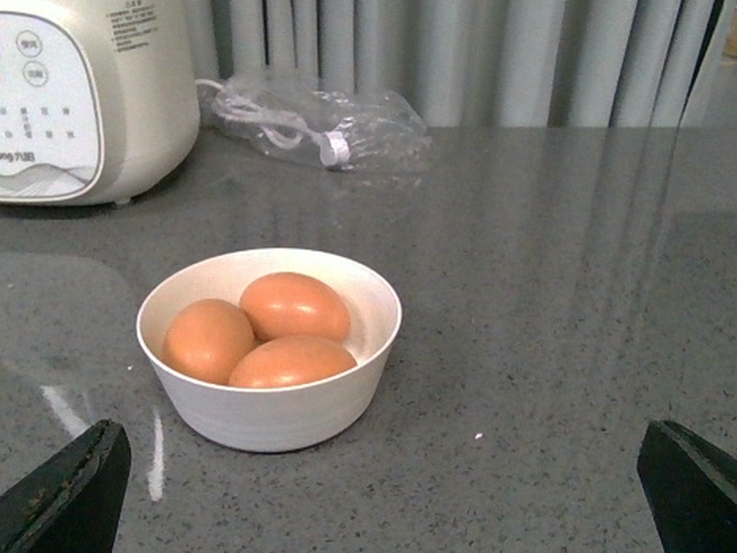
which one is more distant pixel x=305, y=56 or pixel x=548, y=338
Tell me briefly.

That would be pixel x=305, y=56.

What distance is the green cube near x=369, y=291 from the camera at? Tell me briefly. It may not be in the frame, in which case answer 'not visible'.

not visible

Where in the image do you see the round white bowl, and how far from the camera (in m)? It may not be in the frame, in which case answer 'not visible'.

x=273, y=417, 0.245 meters

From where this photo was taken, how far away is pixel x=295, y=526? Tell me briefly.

I'd estimate 0.235 meters.

